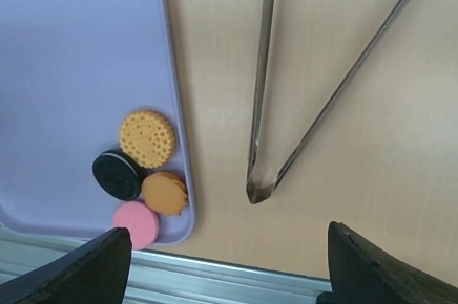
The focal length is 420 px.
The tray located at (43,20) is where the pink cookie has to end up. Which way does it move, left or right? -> left
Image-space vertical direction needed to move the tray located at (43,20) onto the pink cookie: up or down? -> down
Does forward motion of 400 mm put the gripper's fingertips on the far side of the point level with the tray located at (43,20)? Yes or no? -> yes
